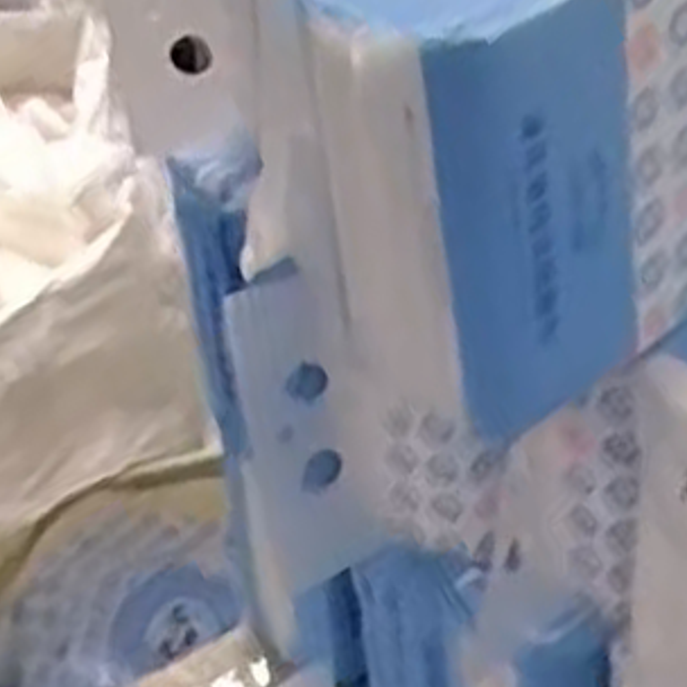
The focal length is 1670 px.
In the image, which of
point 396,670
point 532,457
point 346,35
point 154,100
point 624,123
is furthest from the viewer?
point 396,670

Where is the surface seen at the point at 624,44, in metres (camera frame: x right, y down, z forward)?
(0.091, -0.097, 0.538)

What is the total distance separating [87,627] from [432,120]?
70.6cm

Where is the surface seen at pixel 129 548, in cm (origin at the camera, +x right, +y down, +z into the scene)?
(-14.7, 14.1, 115.4)

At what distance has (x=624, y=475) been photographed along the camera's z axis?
65.5 cm

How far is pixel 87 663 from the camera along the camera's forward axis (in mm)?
1129

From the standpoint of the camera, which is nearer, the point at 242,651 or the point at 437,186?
the point at 437,186

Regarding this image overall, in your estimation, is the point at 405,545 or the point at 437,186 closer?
the point at 437,186

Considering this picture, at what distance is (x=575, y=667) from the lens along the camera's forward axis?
2.370 ft

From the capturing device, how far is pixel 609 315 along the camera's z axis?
0.59 metres

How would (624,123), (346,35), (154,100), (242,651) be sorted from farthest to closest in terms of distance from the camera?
(242,651) → (154,100) → (624,123) → (346,35)

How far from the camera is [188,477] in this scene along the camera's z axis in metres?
1.16

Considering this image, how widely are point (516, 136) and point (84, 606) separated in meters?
0.69

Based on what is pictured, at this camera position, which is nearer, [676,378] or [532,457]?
[676,378]

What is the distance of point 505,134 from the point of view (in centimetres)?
51.4

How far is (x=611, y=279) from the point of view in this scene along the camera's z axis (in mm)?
580

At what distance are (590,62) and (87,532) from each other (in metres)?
0.68

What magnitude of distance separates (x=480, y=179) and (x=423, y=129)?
0.03 m

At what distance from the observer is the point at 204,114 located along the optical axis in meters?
0.73

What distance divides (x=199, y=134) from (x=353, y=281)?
17.4cm

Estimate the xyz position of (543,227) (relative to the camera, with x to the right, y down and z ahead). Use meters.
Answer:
(0.065, -0.038, 0.544)

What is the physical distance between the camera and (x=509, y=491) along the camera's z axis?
67.4cm

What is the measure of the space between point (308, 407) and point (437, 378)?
164 millimetres
